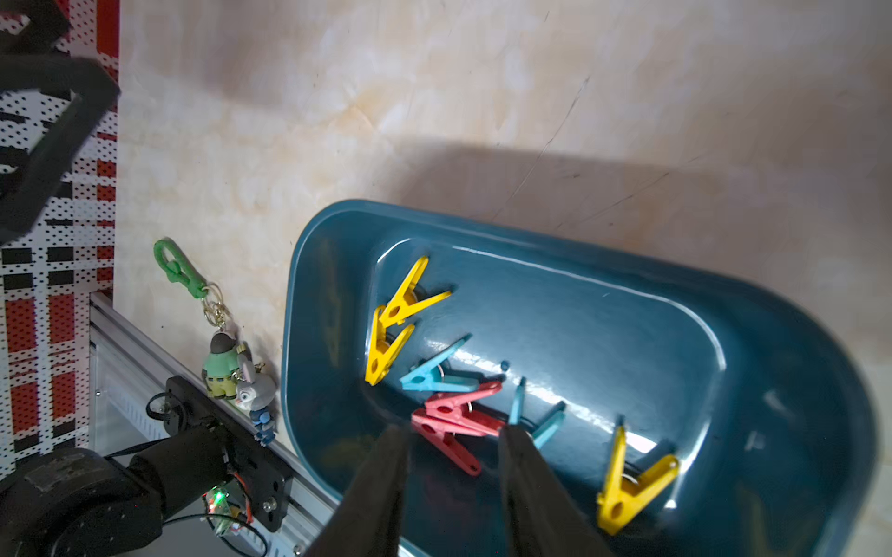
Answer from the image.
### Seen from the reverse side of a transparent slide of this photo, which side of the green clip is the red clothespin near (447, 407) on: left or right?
Left

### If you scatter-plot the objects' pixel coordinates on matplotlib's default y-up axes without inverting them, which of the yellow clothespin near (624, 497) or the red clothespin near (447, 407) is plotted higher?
The yellow clothespin

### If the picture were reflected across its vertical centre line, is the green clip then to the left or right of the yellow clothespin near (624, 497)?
Right

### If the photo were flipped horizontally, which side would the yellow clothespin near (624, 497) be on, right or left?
Left

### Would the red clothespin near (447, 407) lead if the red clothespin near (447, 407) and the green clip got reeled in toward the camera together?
Yes

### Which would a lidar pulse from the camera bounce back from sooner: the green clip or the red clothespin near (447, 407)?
The red clothespin

